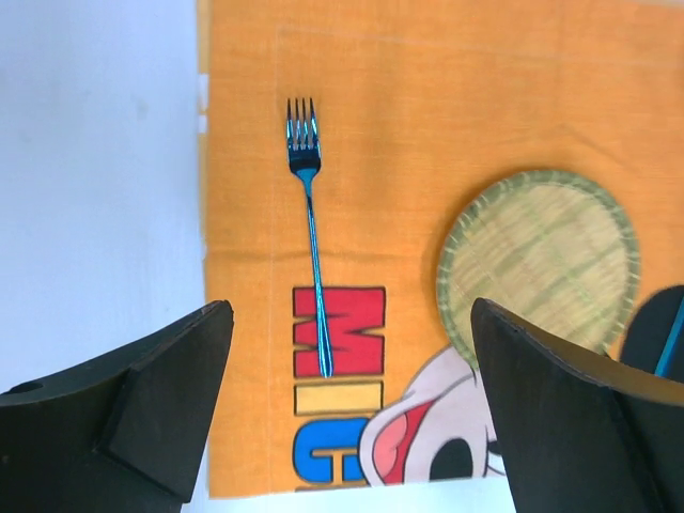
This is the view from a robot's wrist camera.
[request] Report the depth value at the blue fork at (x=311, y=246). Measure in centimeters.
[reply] 32.3 cm.
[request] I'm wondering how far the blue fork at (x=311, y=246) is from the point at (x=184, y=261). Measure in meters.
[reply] Around 0.095 m, point to point.
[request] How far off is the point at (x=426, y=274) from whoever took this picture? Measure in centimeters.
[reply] 34.1 cm or so.
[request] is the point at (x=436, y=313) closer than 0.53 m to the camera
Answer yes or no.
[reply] Yes.
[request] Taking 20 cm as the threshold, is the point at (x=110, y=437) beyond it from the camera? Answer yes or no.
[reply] No.
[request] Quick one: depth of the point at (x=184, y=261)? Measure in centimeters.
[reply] Looks like 31.1 cm.
